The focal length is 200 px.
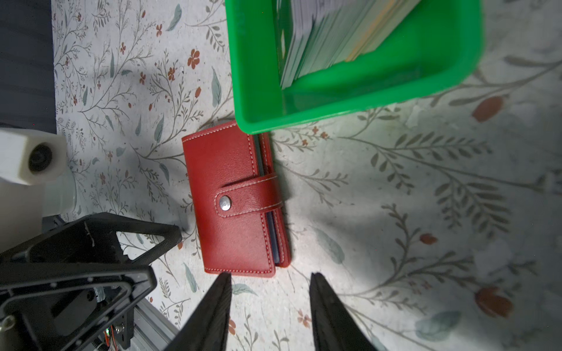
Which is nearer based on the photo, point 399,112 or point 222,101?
point 399,112

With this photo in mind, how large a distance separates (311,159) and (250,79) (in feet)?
0.190

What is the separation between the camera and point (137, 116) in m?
0.242

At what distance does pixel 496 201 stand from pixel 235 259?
0.479ft

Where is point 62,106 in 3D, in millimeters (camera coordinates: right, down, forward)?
(-421, -124, 395)

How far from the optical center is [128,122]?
9.99 inches

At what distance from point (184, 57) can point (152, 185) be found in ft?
0.450

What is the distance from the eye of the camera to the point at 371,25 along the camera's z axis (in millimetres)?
82

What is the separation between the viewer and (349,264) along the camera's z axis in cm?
11.9

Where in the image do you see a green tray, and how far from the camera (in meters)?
(345, 89), 0.112 meters

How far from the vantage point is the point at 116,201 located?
0.939 ft

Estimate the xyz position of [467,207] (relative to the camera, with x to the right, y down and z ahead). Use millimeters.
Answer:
(90, 16, 90)

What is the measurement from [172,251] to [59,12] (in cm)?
49.5

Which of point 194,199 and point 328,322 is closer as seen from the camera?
point 328,322

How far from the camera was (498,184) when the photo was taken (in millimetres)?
84

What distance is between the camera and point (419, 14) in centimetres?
9.0

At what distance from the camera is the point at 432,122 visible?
0.095 m

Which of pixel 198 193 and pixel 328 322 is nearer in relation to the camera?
pixel 328 322
